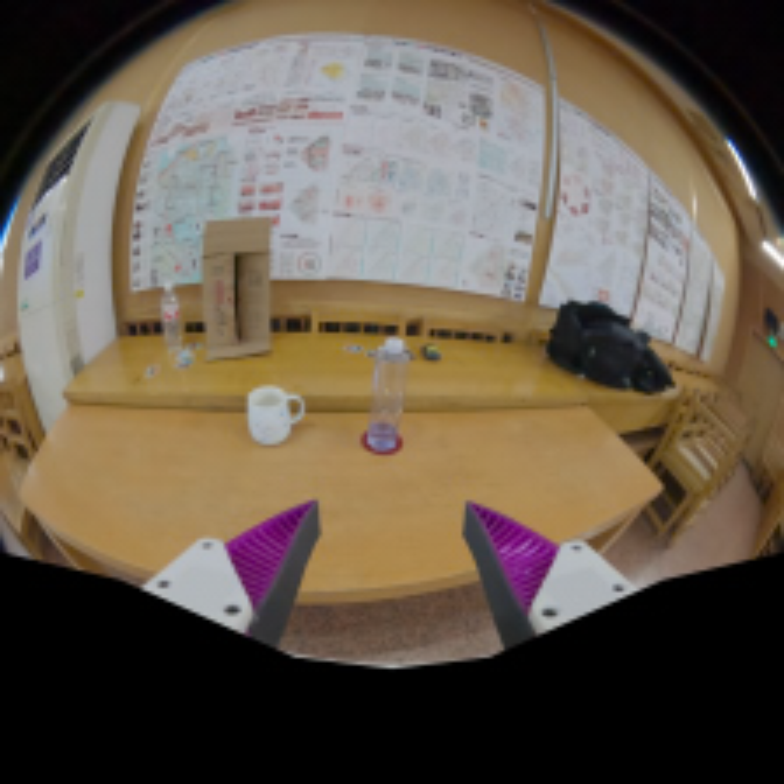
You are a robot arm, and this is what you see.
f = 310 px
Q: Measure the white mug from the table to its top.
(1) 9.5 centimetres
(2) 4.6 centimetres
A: 1
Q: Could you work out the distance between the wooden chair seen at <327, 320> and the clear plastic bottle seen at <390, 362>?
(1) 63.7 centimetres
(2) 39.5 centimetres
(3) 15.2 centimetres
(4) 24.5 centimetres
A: 1
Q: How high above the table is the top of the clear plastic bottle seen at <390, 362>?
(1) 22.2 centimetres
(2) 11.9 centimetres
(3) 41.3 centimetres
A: 1
